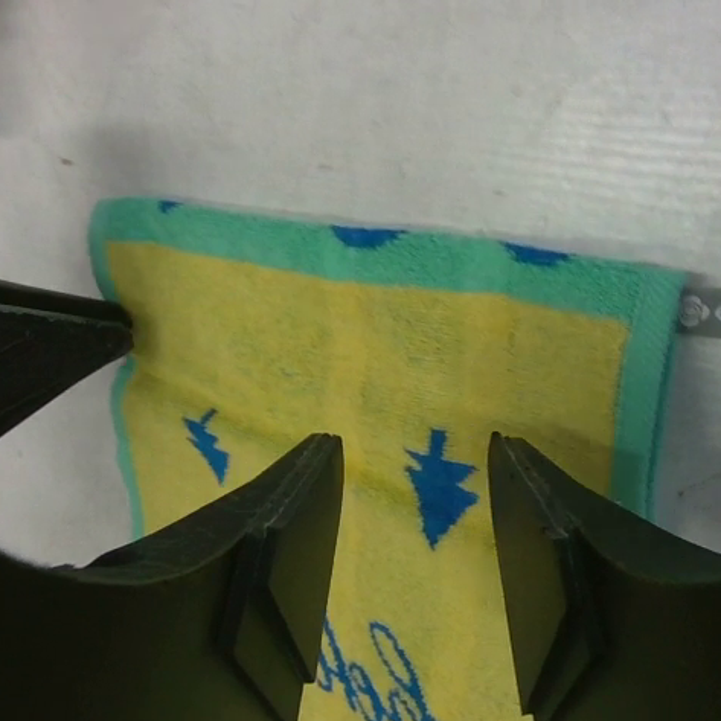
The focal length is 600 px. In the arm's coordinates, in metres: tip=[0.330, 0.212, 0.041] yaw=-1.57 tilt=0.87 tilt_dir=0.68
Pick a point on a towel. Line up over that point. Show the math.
Towel: at (410, 343)
Where the gripper would land: (475, 407)
Offset right in the image ≈ -0.023 m
Offset up in the image ≈ 0.017 m
Image right, in the arm's axes = (cos(yaw), sin(yaw)) = (cos(-1.57), sin(-1.57)) = (0.001, -1.000)
Image up, in the arm's axes = (-sin(yaw), cos(yaw)) = (1.000, 0.001)
Move = offset right × image right + offset up × image up = -0.023 × (0.001, -1.000) + 0.017 × (1.000, 0.001) = (0.017, 0.023) m
Goal = tip + move = (0.330, 0.212) + (0.017, 0.023) = (0.347, 0.235) m
Distance to move = √(0.017² + 0.023²) = 0.029 m
Already lined up (within 0.02 m)? 0.029 ≥ 0.02, so no
